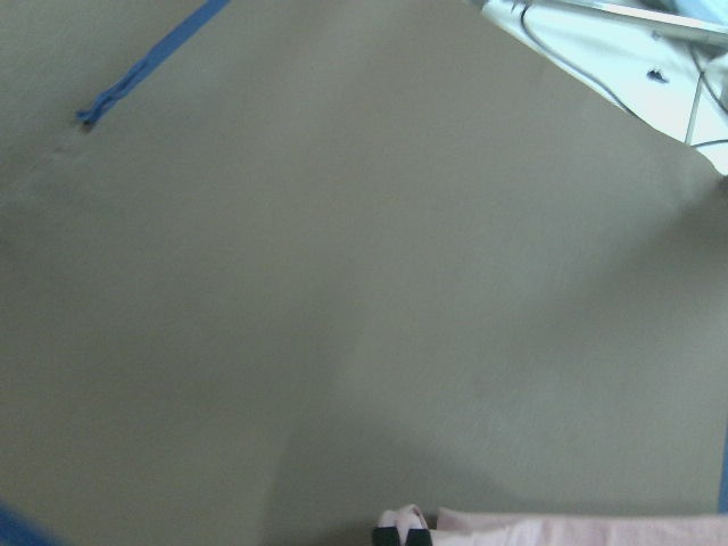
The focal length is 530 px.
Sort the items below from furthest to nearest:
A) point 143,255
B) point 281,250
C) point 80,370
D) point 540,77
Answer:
point 540,77, point 281,250, point 143,255, point 80,370

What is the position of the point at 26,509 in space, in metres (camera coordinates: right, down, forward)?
(-0.126, 0.087, 0.195)

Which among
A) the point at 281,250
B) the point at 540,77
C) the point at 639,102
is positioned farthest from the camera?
the point at 639,102

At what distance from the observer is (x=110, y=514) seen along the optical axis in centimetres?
20.2

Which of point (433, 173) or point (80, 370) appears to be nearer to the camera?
point (80, 370)

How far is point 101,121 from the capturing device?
26.9 centimetres

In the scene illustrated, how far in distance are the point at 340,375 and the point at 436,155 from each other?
155mm

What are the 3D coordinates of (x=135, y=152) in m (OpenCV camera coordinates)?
(-0.116, -0.062, 0.268)

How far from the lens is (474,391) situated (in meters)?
0.27

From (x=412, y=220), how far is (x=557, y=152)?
13.2 cm

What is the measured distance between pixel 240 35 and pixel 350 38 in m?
0.07

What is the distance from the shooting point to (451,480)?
0.25 m

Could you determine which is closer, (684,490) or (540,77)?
(684,490)

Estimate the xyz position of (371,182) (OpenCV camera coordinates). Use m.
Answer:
(0.004, -0.054, 0.305)

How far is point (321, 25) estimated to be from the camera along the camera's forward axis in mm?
343

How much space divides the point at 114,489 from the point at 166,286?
8.8 cm

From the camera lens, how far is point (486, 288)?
29.9cm

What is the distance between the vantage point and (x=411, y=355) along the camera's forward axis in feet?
0.88

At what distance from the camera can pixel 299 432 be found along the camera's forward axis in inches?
9.29

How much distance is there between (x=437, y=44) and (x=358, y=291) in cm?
20.2

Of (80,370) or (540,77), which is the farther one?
(540,77)

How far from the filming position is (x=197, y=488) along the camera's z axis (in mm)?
215

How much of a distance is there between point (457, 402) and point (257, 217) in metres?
0.14
